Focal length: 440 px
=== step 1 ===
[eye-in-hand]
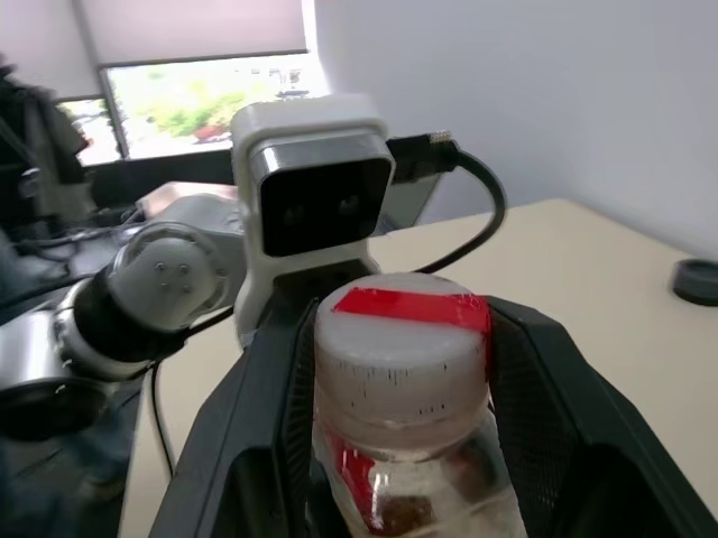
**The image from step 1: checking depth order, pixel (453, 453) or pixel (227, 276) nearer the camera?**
Pixel (453, 453).

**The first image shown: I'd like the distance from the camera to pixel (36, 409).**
9.9 in.

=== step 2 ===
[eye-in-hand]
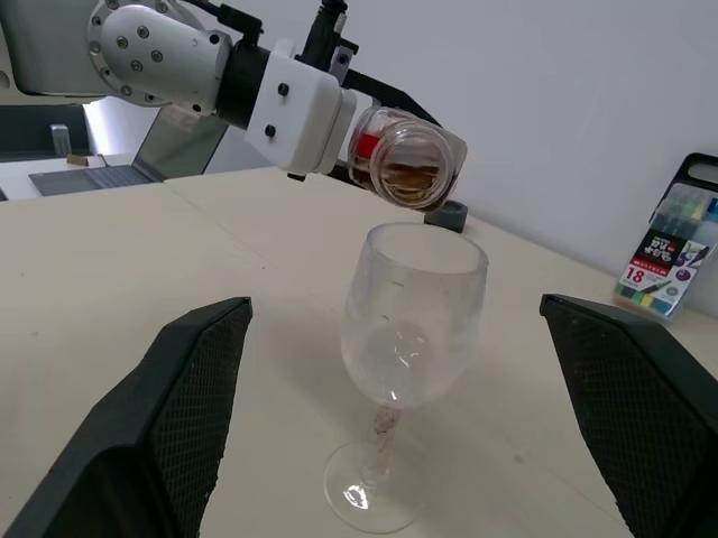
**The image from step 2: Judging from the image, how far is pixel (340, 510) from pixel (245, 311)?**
8.3 in.

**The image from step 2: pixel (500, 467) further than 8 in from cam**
Yes.

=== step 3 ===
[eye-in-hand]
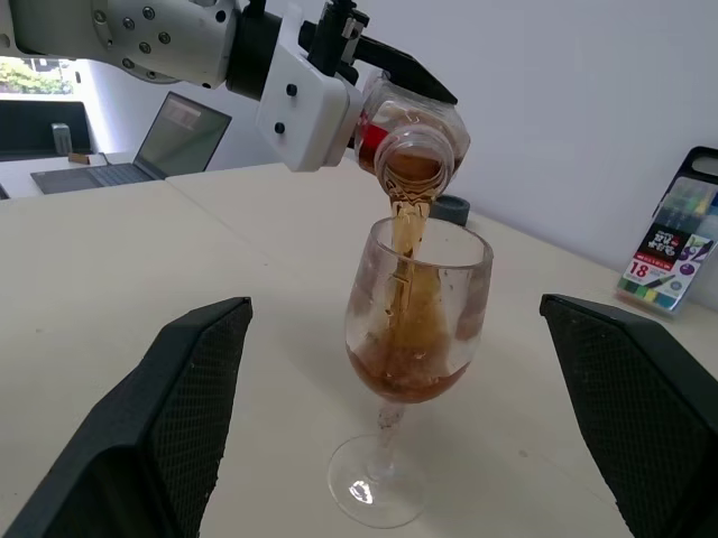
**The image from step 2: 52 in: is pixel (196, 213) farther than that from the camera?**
No.

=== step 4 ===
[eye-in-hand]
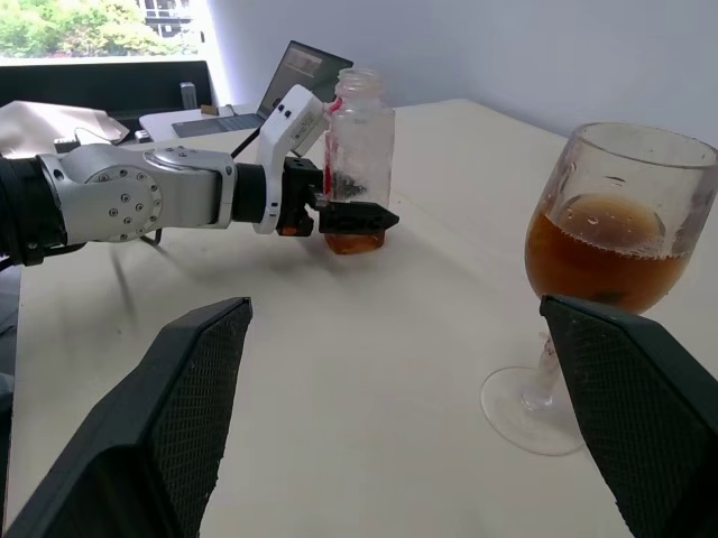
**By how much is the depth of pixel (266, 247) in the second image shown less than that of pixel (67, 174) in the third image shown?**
12.6 in.

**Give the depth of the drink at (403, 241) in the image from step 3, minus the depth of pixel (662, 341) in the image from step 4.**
6.2 in.

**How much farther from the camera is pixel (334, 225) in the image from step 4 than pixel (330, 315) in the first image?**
11.1 in.

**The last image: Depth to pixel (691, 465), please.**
2.4 in.

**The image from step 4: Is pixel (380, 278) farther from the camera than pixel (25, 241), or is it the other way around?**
Pixel (380, 278).

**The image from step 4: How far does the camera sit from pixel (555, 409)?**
10.9 in.

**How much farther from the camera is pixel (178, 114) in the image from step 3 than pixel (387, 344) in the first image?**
33.3 in.

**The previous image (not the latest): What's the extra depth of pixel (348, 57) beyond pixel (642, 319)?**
6.3 in.

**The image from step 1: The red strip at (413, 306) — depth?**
3.6 in.

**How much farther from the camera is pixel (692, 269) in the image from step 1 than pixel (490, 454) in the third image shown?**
9.0 in.

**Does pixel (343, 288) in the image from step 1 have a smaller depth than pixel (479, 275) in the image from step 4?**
Yes.

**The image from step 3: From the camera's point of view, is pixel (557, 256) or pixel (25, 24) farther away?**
Pixel (557, 256).

